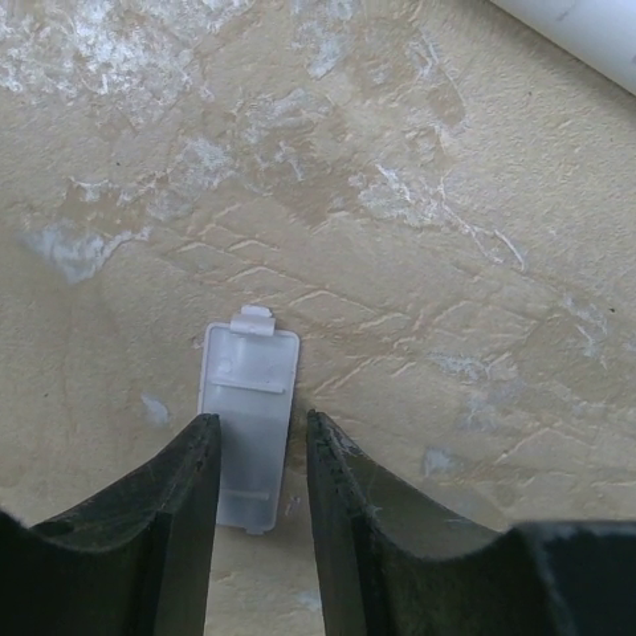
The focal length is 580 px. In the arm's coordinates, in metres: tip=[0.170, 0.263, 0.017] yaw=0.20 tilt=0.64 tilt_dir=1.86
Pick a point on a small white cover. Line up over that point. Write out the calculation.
Small white cover: at (251, 351)
Spot straight below the gripper: (261, 423)
Error right in the image ≈ -0.002 m
Error up in the image ≈ 0.019 m
Image right, in the arm's axes = (cos(yaw), sin(yaw)) = (cos(0.20), sin(0.20)) = (0.980, 0.199)
Image up, in the arm's axes = (-sin(yaw), cos(yaw)) = (-0.199, 0.980)
Move = error right × image right + error up × image up = -0.002 × (0.980, 0.199) + 0.019 × (-0.199, 0.980) = (-0.006, 0.018) m
Target = tip + move = (0.170, 0.263) + (-0.006, 0.018) = (0.164, 0.281) m
Distance to move = √((-0.006)² + 0.018²) = 0.019 m
Already lined up (within 0.02 m)? 0.019 < 0.02, so yes
